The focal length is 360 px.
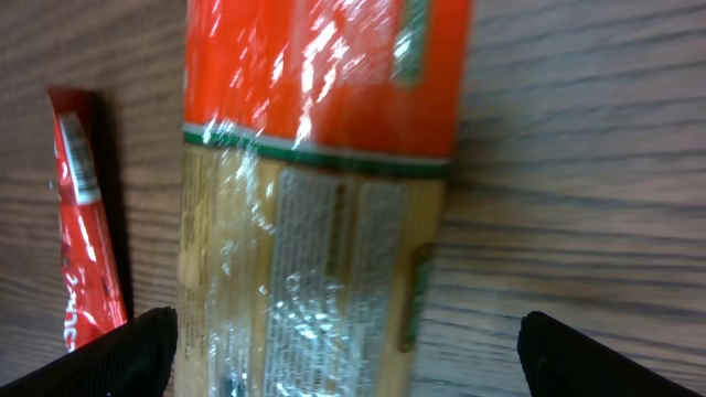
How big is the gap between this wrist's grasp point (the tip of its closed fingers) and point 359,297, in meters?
0.009

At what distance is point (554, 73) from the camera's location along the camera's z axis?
0.337ft

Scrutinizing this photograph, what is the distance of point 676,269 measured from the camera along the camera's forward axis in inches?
3.98

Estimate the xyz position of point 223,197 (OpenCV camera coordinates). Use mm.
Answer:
(-34, 0, 95)

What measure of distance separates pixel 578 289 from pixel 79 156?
175 millimetres

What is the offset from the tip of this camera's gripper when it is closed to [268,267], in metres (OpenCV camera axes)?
(-0.021, -0.016, 0.000)

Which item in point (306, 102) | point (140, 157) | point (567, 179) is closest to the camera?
point (306, 102)

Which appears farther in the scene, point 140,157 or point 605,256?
point 140,157

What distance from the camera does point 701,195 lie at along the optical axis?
97 millimetres

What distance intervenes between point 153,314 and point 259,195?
0.038 metres

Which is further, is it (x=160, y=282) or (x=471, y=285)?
(x=160, y=282)

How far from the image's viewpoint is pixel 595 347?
0.070m

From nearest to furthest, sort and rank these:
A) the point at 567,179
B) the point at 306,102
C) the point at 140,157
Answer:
the point at 306,102, the point at 567,179, the point at 140,157

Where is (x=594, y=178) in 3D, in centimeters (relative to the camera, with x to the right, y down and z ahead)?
(7.1, -0.6, 10.3)

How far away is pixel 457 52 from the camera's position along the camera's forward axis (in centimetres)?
9.4

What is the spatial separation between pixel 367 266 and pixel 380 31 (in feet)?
0.189

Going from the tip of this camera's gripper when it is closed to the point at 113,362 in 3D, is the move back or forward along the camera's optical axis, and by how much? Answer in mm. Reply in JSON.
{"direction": "back", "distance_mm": 24}

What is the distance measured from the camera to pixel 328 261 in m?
0.092

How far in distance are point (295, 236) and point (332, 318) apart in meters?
0.025

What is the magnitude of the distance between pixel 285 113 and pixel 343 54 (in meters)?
0.019

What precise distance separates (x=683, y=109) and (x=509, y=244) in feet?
0.190

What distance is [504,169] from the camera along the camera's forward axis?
0.110 m

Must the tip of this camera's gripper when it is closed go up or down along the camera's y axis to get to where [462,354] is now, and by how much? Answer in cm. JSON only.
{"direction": "down", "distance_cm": 1.9}

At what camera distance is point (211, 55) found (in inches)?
3.63

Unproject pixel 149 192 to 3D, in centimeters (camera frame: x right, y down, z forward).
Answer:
(-8.3, -0.2, 14.8)

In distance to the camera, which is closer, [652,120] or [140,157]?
[652,120]

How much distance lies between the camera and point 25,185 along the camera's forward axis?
0.550 feet
